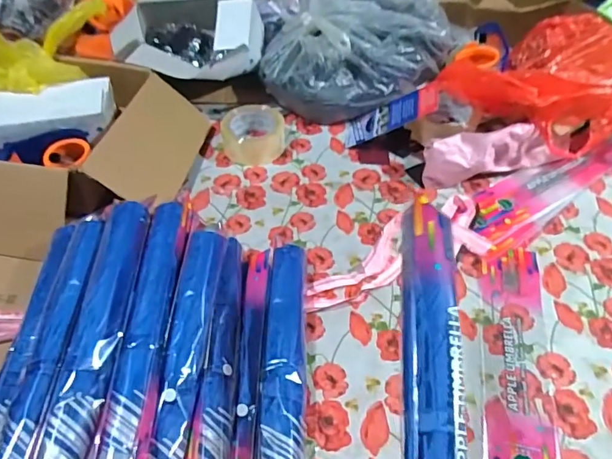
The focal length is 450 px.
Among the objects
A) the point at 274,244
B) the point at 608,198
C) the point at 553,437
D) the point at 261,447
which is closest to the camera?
the point at 261,447

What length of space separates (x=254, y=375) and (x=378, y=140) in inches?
18.60

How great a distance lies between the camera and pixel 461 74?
0.730 metres

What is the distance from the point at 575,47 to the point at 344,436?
0.717 meters

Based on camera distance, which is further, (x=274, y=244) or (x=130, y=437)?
(x=274, y=244)

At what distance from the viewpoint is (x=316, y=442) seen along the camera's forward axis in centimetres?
49.2

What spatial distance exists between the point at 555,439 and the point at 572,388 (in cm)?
6.7

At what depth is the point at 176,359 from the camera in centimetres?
45.8

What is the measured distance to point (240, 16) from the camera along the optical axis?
0.841 meters

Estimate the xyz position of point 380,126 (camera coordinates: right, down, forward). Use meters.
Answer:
(0.124, -0.173, 0.773)

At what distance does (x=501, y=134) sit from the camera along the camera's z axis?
27.29 inches

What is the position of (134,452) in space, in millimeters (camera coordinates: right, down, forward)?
(-150, 195, 389)

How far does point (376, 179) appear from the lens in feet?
2.442

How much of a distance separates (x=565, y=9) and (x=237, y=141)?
2.144 feet

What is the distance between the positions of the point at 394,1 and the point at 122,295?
0.677m

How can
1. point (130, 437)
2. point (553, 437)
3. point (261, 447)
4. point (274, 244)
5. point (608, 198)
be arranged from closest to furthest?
1. point (130, 437)
2. point (261, 447)
3. point (553, 437)
4. point (274, 244)
5. point (608, 198)

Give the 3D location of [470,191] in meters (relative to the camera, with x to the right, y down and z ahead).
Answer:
(0.257, -0.059, 0.730)

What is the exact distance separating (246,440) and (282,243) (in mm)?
263

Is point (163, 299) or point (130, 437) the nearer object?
point (130, 437)

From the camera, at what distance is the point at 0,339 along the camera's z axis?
54.4cm

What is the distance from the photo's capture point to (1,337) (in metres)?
0.547

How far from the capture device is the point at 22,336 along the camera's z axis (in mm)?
477

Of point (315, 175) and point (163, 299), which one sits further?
point (315, 175)
